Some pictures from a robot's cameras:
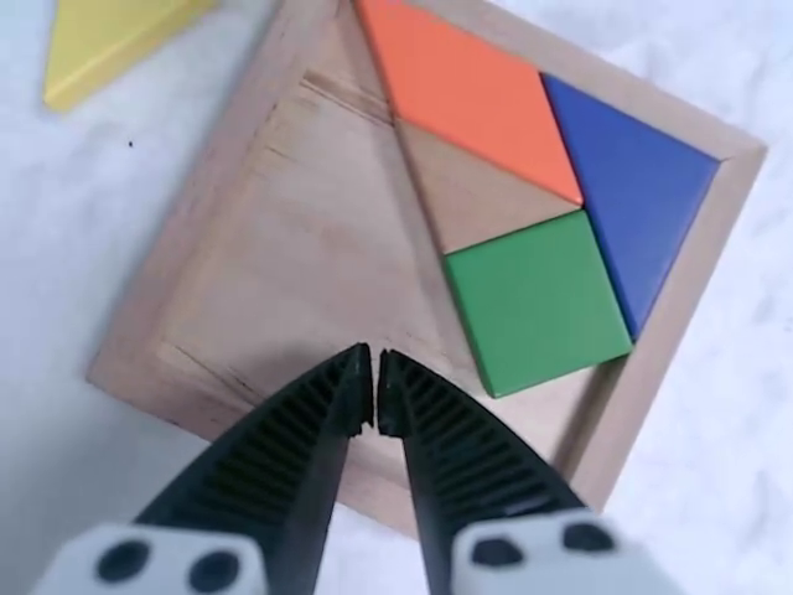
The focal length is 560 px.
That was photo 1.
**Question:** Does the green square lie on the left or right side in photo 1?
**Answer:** right

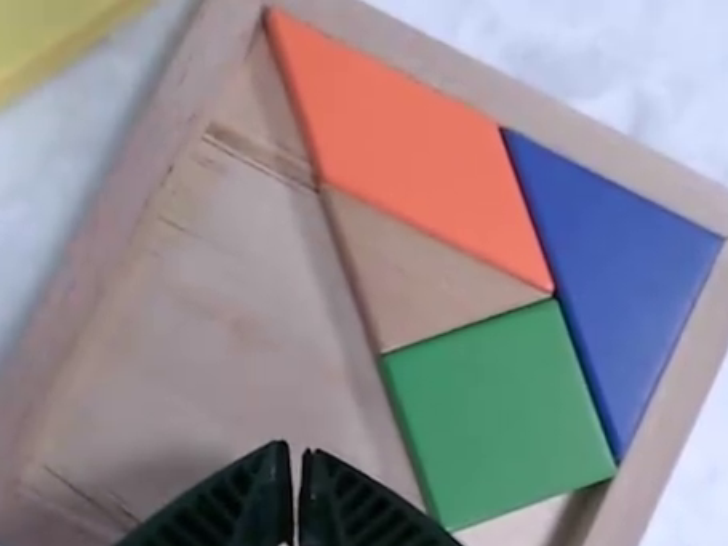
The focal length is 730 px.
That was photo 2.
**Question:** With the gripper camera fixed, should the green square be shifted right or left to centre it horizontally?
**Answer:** left

